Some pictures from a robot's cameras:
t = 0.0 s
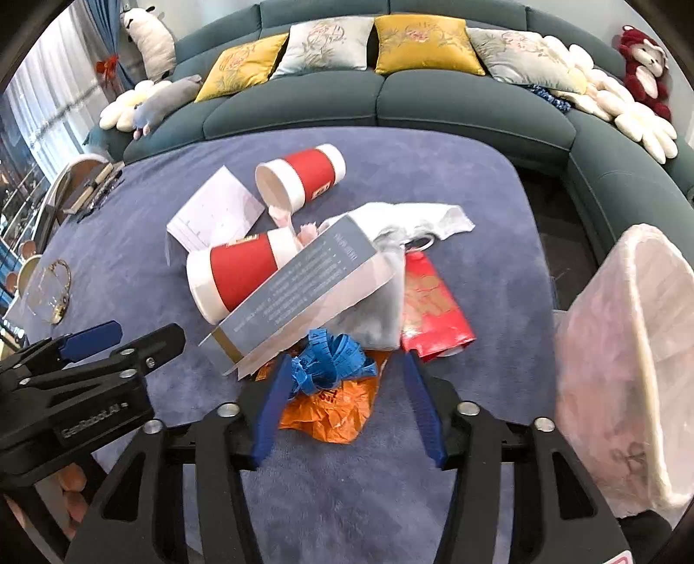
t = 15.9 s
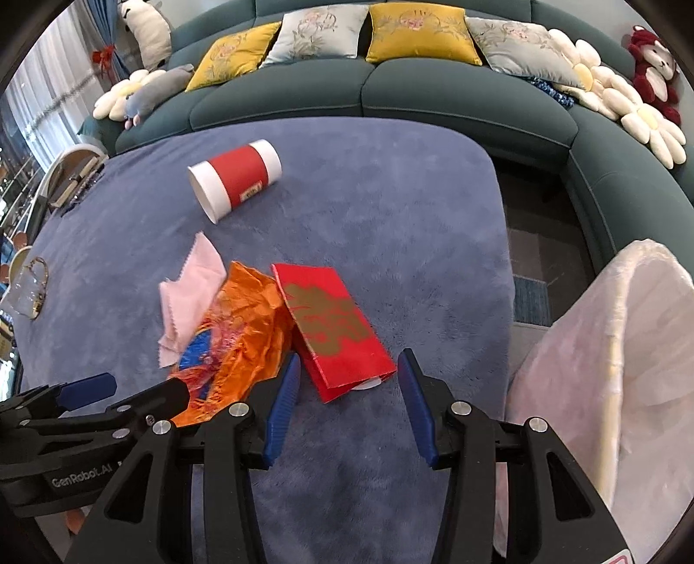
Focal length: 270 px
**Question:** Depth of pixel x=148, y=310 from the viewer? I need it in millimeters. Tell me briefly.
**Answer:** 207 mm, roughly.

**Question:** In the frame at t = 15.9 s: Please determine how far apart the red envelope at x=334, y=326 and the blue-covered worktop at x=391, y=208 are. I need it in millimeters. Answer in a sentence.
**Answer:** It comes to 132 mm.

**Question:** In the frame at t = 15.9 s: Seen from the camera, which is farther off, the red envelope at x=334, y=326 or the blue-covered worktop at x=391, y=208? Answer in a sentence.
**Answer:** The blue-covered worktop is further.

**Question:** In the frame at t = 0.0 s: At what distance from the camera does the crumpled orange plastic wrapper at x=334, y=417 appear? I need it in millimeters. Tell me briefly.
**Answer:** Approximately 153 mm.

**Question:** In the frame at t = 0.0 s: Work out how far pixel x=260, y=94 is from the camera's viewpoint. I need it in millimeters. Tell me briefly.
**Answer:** Around 803 mm.

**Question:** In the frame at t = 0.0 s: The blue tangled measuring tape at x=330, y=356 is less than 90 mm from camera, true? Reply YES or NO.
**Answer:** NO

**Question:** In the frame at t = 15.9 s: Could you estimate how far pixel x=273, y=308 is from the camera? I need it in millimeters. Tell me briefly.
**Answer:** Roughly 156 mm from the viewpoint.

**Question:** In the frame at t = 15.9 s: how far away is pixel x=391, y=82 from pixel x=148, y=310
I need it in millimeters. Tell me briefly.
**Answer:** Roughly 824 mm.

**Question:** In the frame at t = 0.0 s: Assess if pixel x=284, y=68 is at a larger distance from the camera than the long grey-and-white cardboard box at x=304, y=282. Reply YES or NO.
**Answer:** YES

